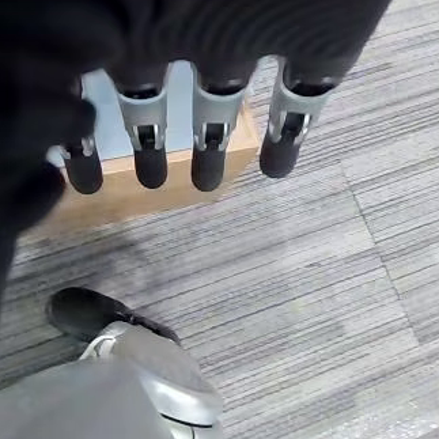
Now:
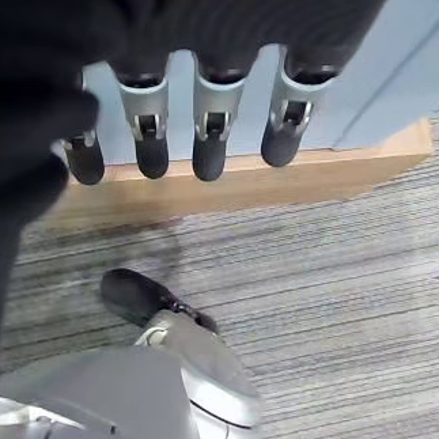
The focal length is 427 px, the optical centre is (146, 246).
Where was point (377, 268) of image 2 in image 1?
[251, 264]
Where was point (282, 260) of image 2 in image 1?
[157, 268]
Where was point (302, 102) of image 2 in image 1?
on the gripper
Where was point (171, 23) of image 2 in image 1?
on the gripper
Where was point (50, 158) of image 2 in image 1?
on the gripper
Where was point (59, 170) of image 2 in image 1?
on the gripper
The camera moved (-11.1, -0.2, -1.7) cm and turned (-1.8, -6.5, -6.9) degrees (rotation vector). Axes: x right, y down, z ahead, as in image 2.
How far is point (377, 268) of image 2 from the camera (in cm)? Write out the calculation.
Match in image 1: (251, 264)
Lens distortion: small
Corrected for the turn = (251, 264) rotated by (1.8, 6.5, 6.9) degrees = (302, 267)
Parallax in x = 302 - 377 = -75 px
Pixels from centre = 302 - 146 = 156 px
Depth = (focal length * move right - pixels from centre * move ahead) / parallax = (427 * (-11.1) - 156 * (-1.7)) / (-75) = (-4739.7 - (-265.2)) / (-75) = -4474.5 / (-75) = 59.7 cm
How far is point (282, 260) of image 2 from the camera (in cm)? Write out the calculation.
Match in image 1: (157, 268)
Lens distortion: small
Corrected for the turn = (157, 268) rotated by (1.8, 6.5, 6.9) degrees = (204, 259)
Parallax in x = 204 - 282 = -78 px
Pixels from centre = 204 - 146 = 58 px
Depth = (focal length * move right - pixels from centre * move ahead) / parallax = (427 * (-11.1) - 58 * (-1.7)) / (-78) = (-4739.7 - (-98.6)) / (-78) = -4641.1 / (-78) = 59.5 cm
